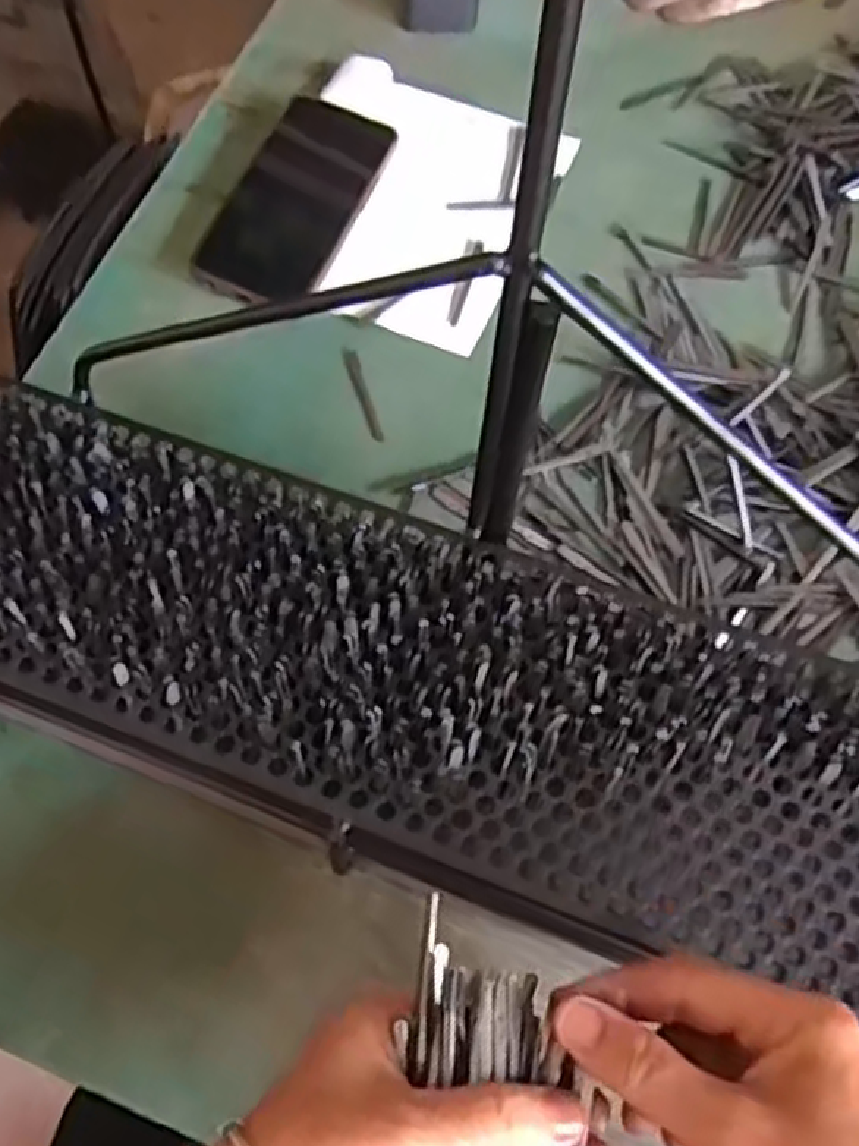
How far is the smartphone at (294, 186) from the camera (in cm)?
63.2
